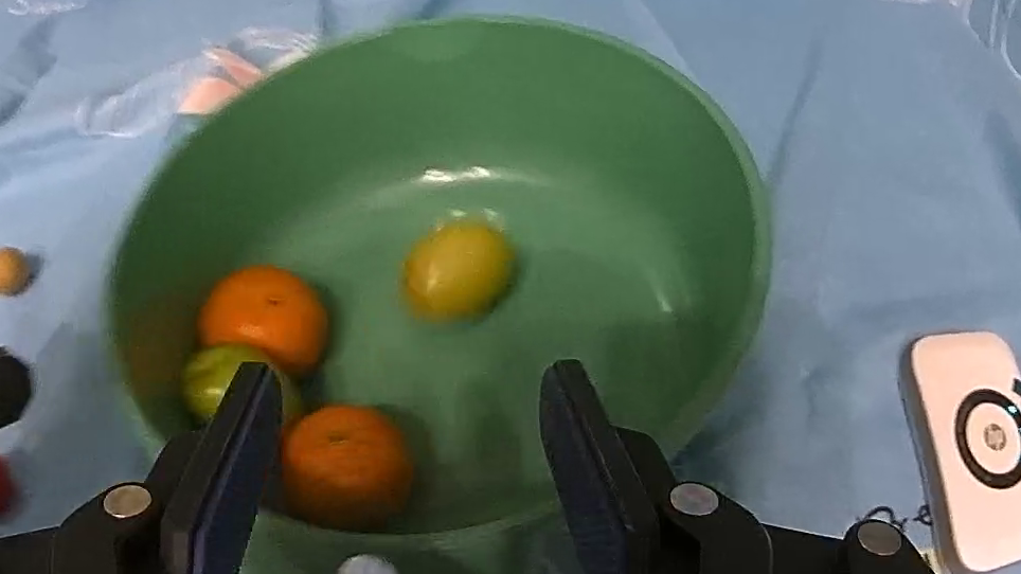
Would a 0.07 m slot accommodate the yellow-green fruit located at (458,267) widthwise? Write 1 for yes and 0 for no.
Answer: 1
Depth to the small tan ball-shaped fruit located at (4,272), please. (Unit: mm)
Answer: That's 293 mm.
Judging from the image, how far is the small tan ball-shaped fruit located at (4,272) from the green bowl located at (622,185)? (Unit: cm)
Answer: roughly 30.4 cm
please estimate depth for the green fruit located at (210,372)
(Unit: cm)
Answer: Roughly 19.1 cm.
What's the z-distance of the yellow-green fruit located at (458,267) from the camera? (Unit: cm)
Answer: Estimated at 23.6 cm.
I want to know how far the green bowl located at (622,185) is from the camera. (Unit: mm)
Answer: About 247 mm from the camera.
